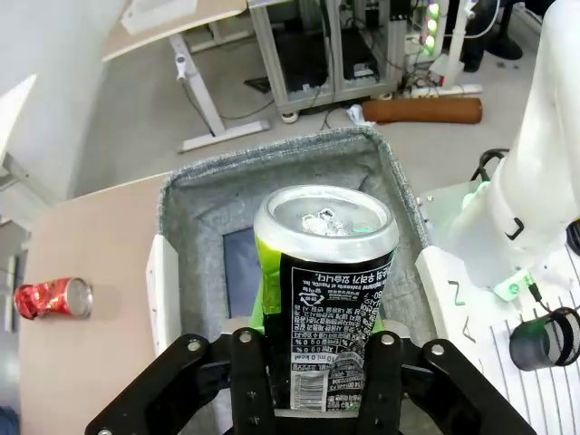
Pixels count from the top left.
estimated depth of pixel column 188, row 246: 33 centimetres.
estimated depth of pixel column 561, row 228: 28 centimetres.
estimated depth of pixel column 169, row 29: 100 centimetres.
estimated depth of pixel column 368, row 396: 8 centimetres.
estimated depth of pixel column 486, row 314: 43 centimetres.
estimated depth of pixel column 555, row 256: 44 centimetres.
